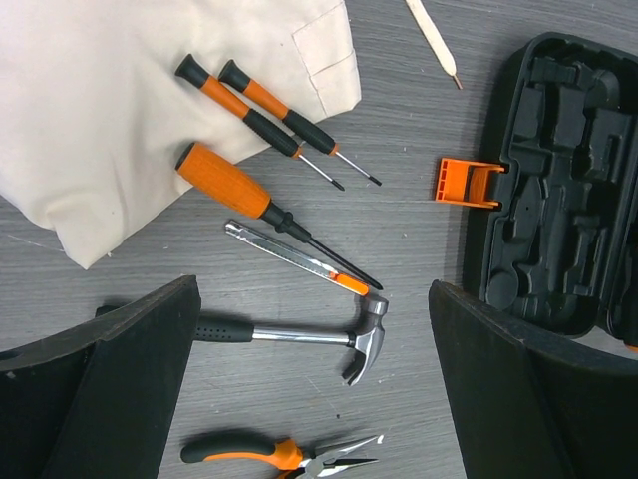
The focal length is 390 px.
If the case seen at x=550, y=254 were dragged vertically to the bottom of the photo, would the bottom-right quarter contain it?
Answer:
Yes
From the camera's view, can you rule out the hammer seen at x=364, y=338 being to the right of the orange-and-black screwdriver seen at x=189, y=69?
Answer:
No
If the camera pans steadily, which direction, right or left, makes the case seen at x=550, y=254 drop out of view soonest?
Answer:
Left
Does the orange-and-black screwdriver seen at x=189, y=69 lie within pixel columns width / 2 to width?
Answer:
No
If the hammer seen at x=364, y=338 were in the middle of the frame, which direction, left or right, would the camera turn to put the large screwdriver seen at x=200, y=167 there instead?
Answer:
Left
